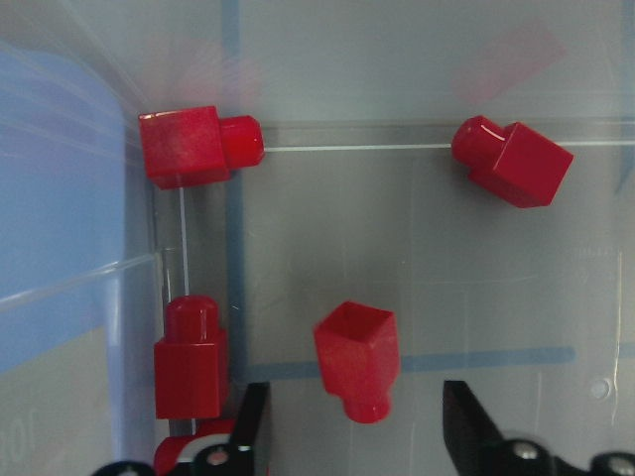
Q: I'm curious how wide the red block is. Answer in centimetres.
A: 4.4 centimeters.
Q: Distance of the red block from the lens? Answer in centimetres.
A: 21.8 centimeters.
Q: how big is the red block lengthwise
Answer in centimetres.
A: 6.2 centimeters.
